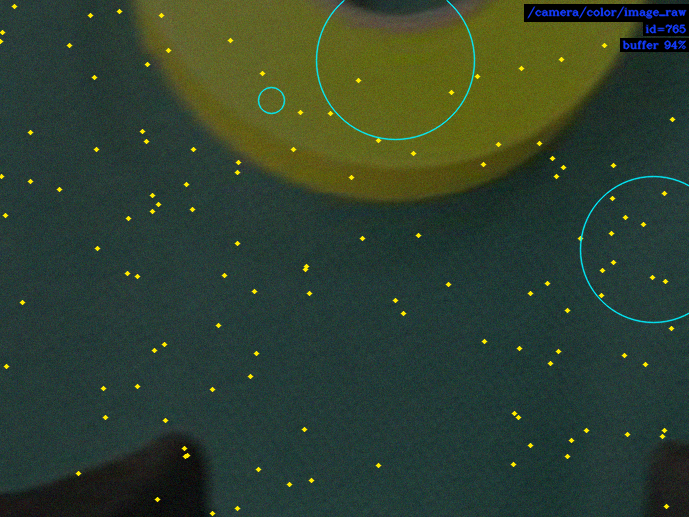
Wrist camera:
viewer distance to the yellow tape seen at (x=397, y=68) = 22.4 cm
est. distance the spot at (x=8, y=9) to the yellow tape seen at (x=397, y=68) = 6.0 cm
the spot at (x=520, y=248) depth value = 24.4 cm
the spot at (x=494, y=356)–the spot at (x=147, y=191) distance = 5.5 cm
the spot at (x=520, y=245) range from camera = 24.4 cm
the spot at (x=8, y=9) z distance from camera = 24.6 cm
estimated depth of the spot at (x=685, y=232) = 24.6 cm
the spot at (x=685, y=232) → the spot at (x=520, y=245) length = 2.5 cm
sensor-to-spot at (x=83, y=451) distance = 23.2 cm
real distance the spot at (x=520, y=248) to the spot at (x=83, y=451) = 6.9 cm
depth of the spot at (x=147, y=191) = 24.2 cm
